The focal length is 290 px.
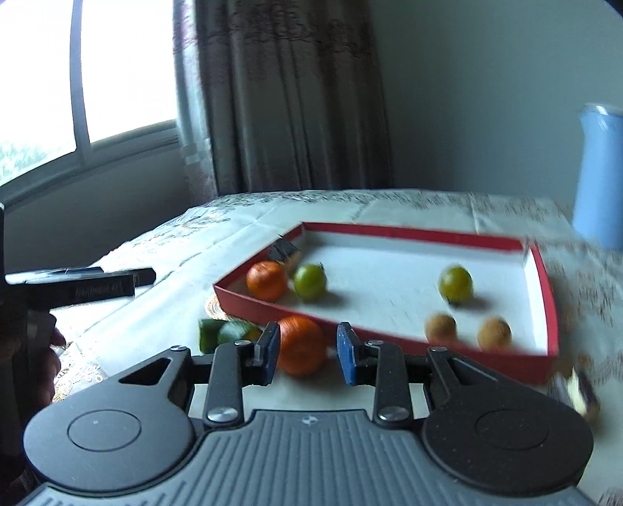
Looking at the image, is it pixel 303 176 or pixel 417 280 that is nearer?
pixel 417 280

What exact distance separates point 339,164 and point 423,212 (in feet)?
2.505

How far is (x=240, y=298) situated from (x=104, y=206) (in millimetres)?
867

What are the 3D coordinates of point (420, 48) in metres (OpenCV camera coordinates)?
(0.475, -0.903, 0.938)

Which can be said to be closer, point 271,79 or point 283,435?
point 283,435

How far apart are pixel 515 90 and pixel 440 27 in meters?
0.406

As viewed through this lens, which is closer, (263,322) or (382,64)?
(263,322)

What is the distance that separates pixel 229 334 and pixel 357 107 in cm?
120.1

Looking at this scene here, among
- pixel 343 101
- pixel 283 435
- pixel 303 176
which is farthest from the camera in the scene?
pixel 343 101

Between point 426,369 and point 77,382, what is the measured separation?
1.021 ft

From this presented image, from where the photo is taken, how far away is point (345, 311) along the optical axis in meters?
0.276

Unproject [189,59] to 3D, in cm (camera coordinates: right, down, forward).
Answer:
(-38.8, -64.4, 71.7)

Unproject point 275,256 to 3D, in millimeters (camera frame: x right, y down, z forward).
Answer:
(-40, -3, 342)

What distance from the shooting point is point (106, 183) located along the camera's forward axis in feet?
2.603

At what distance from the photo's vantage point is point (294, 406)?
18.7 cm

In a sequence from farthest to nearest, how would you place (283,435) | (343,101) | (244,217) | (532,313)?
(343,101) > (244,217) > (532,313) > (283,435)

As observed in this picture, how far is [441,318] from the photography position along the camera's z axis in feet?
0.688

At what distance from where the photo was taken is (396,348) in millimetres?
91

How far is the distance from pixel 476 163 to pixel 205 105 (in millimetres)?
1025

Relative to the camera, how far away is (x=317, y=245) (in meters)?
0.419

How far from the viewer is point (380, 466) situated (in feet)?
0.137

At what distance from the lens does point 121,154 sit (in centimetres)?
80.2

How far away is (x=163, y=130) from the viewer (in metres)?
0.864
